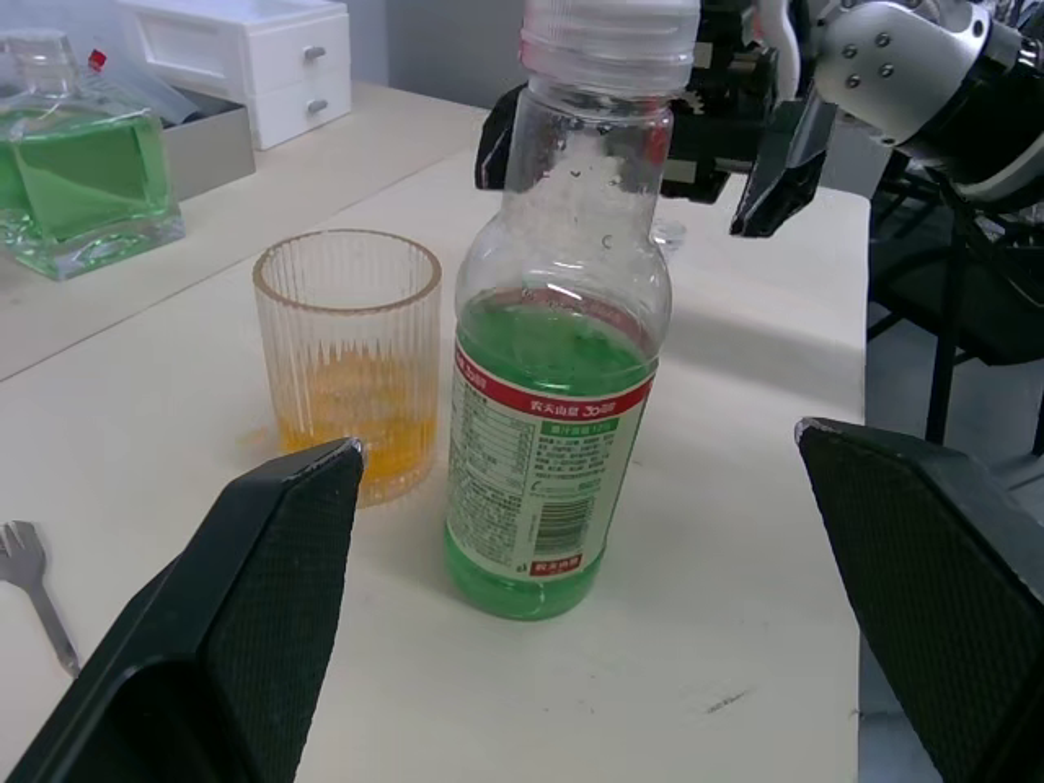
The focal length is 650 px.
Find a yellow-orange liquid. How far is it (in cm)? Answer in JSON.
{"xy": [379, 400], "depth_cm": 25.3}
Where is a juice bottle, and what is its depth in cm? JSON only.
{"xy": [563, 284], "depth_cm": 17.8}
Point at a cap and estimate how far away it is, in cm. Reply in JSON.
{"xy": [628, 48], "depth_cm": 14.2}
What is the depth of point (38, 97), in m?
0.371
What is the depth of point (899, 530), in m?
0.075
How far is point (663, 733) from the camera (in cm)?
21.4
